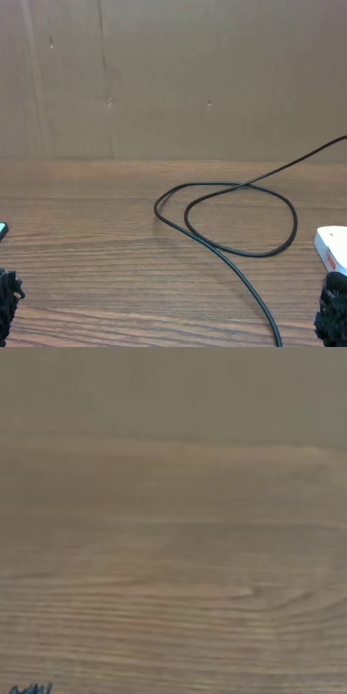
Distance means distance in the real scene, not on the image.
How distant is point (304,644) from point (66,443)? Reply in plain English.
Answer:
The distance is about 411 mm.
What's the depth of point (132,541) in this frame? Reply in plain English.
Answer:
Roughly 484 mm from the viewpoint.
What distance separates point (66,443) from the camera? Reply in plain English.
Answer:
That's 681 mm.
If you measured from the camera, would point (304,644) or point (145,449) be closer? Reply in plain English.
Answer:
Should be point (304,644).
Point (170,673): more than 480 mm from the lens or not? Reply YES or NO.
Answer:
NO
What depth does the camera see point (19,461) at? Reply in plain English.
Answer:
It's about 647 mm away.
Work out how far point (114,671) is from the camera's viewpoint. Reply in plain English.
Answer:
Point (114,671) sits about 359 mm away.
